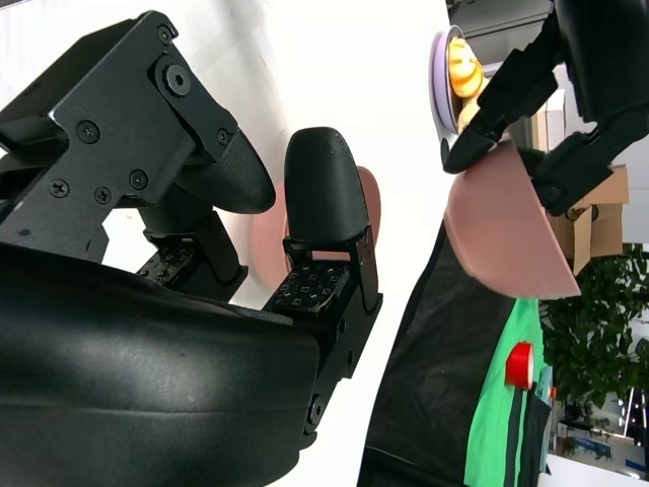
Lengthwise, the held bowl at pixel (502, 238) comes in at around 4 inches.
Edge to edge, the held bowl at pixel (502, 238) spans 3 inches.
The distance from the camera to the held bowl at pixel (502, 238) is 11 inches.
